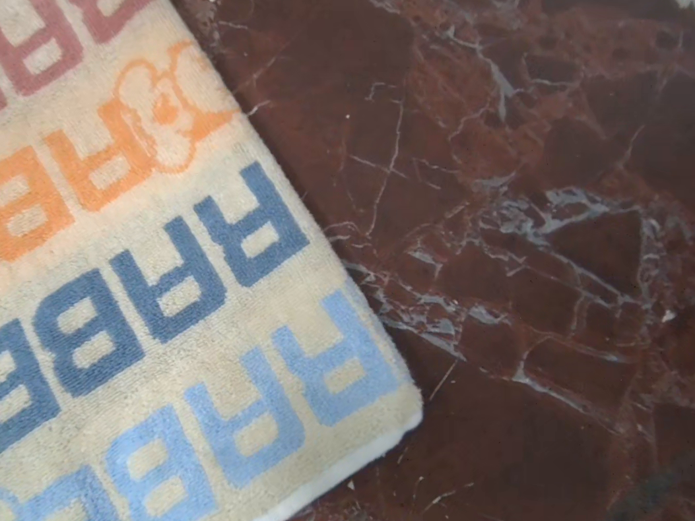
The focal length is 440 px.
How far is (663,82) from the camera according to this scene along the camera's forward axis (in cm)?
27.5

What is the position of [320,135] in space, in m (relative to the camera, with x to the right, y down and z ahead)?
(-0.015, -0.056, 0.221)

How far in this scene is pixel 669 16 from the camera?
0.286m

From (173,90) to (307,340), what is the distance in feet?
0.400

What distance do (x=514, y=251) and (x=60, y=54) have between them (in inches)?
9.09

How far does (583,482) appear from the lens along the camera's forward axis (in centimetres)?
21.4

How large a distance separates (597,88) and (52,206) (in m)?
0.268

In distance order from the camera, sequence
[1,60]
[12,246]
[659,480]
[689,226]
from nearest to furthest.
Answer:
[12,246], [1,60], [659,480], [689,226]

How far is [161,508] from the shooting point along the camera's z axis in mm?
158

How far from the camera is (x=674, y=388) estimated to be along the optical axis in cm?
23.6

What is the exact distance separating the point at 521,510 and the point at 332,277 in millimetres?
120

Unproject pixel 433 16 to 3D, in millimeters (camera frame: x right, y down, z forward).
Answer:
(39, -114, 251)

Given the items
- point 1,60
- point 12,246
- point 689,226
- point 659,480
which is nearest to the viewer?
point 12,246

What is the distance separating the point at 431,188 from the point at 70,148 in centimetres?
16.8

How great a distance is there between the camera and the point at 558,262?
0.236 metres

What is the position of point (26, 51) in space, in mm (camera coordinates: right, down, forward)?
(-153, -95, 189)

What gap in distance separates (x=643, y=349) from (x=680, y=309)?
0.026m

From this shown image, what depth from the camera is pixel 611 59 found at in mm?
271

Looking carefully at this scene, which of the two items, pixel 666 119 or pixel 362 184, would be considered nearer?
pixel 362 184

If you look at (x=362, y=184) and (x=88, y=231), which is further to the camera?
(x=362, y=184)

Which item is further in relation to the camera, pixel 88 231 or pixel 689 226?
pixel 689 226

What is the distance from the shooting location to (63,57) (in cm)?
19.3

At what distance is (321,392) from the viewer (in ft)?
0.596
